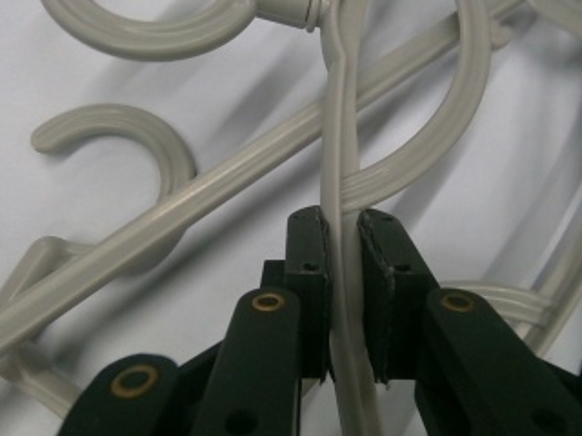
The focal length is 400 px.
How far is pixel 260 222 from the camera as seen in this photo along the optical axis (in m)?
0.135

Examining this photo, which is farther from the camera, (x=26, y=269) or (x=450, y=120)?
(x=26, y=269)

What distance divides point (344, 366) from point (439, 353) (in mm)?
27

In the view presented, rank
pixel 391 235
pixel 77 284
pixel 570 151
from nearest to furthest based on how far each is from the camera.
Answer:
1. pixel 391 235
2. pixel 77 284
3. pixel 570 151

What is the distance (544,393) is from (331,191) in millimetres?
56

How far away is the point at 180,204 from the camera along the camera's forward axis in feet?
0.361

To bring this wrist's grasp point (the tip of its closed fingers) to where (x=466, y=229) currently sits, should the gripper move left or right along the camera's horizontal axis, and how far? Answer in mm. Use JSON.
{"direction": "right", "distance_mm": 47}

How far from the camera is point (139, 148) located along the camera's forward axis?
0.142 meters

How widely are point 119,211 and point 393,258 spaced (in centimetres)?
10.0

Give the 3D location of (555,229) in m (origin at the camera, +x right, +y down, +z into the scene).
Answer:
(0.091, 0.004, 0.133)

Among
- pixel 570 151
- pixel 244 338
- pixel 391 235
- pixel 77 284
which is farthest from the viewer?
pixel 570 151

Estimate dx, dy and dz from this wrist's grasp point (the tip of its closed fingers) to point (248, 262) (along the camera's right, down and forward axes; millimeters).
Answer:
(-27, 8, 19)

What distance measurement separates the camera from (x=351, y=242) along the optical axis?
90 mm

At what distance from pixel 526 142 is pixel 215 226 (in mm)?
117

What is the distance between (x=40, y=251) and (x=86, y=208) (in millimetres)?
21

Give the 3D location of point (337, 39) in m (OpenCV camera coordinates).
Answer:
(0.011, -0.044, 0.095)

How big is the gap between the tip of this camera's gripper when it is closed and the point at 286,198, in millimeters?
32

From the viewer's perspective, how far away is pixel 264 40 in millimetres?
155

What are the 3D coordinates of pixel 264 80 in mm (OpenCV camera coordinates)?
(-10, -52, 150)

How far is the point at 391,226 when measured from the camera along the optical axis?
88 mm

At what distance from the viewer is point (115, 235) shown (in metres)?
0.105

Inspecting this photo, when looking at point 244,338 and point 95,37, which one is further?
point 95,37

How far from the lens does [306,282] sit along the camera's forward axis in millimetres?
75

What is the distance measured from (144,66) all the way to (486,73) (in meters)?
0.121

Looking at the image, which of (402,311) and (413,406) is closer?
(402,311)

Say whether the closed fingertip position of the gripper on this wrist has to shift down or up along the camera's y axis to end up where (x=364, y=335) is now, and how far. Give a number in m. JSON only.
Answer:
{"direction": "down", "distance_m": 0.019}

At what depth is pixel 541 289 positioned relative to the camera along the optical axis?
0.376 ft
